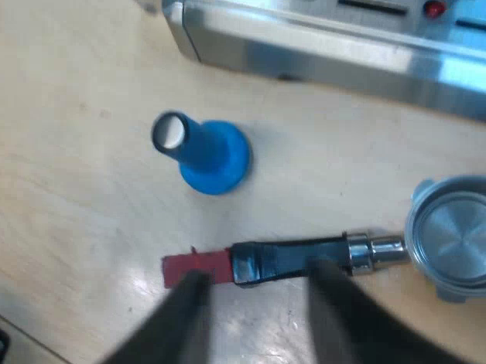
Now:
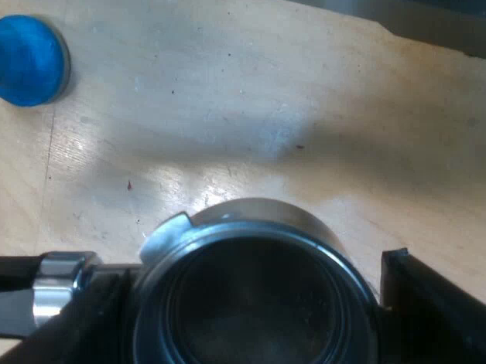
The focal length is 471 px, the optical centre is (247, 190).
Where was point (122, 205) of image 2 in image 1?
[274, 295]
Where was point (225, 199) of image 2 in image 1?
hidden
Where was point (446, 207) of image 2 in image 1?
out of view
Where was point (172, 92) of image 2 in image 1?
[340, 196]
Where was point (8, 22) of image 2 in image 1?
[213, 126]
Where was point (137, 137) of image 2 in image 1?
[300, 232]
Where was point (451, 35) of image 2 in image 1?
out of view
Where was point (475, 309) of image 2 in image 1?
on the gripper
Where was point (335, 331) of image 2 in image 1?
out of view
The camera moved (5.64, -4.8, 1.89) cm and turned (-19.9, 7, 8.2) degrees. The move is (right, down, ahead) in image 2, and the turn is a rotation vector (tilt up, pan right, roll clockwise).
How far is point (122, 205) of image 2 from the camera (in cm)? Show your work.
In image 1: (274, 295)
Lens distortion: small
Without the rotation = (274, 295) rotated by (19.9, -7, -8.2) degrees = (219, 129)
Shift in x = 219 − 122 = 97 px
Pixels from centre = 219 − 247 = -28 px
Depth = (focal length × move right − pixels from centre × move ahead) / shift = (471 × 5.64 − (-28) × 1.89) / 97 = (2656.44 − (-52.92)) / 97 = 2709.36 / 97 = 27.9 cm
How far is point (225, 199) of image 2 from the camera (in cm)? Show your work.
In image 1: hidden, so can't triangulate
Estimated depth ≈ 26.6 cm
